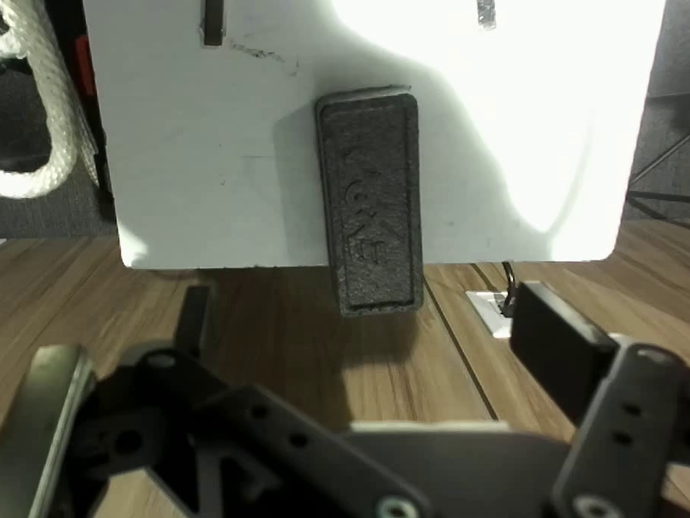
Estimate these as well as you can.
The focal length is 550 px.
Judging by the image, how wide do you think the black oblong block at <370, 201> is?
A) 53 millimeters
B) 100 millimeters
A

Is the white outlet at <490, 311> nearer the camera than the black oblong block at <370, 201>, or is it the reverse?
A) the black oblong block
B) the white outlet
A

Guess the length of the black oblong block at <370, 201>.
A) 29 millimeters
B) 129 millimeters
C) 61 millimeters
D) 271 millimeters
B

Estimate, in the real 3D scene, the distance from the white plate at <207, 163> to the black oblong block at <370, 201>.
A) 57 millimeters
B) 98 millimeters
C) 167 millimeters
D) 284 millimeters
B

